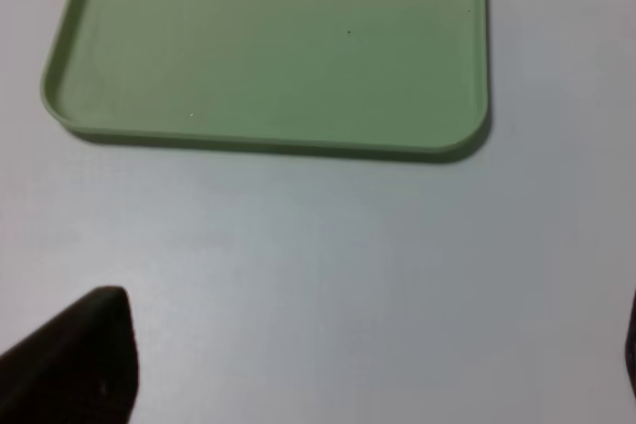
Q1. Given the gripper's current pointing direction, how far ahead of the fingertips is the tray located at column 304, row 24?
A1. About 31.4 centimeters.

